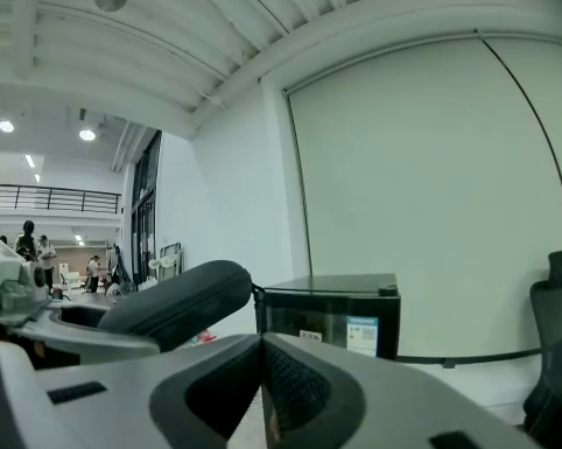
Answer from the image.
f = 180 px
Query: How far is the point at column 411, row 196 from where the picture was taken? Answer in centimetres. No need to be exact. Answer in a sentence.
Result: Relative to the camera, the point at column 411, row 196 sits at a depth of 92 centimetres.
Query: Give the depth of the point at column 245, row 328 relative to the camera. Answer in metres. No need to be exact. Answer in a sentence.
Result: The range from the camera to the point at column 245, row 328 is 1.24 metres.
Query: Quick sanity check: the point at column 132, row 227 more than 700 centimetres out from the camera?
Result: no
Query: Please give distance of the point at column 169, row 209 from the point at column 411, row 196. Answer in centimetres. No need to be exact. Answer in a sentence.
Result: The segment joining the point at column 169, row 209 and the point at column 411, row 196 has a length of 261 centimetres.
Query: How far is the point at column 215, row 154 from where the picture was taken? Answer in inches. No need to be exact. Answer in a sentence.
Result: The z-distance from the camera to the point at column 215, row 154 is 66 inches.
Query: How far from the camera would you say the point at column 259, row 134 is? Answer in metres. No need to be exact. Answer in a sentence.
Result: The range from the camera to the point at column 259, row 134 is 1.39 metres.
